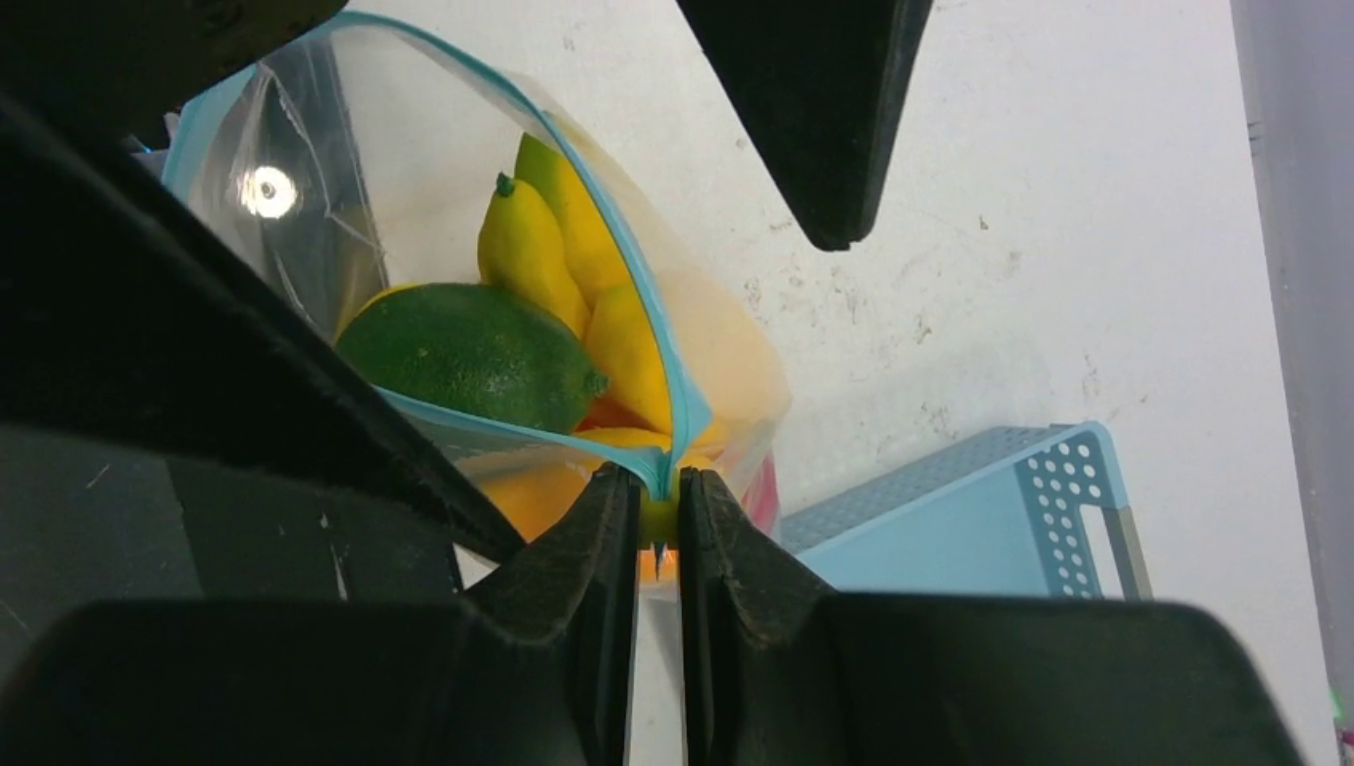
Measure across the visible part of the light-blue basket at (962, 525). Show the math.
Actual size ≈ 21.3 cm
Edge pixels: (805, 510), (1129, 510)
Apparent size = 1129 - 805 = 324 px
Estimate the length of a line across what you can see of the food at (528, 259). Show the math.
Actual size ≈ 3.0 cm
Edge pixels: (481, 276), (564, 247)
Apparent size = sqrt((564 - 481)^2 + (276 - 247)^2) = 88 px
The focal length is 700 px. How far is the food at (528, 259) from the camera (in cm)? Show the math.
Depth = focal length * actual size / apparent size = 700 * 3.0 / 88 = 23.9 cm
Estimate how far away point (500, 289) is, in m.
0.224
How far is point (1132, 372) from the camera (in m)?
0.557
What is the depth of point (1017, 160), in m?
0.522
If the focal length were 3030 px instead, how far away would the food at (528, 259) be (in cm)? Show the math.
Depth = focal length * actual size / apparent size = 3030 * 3.0 / 88 = 103.3 cm
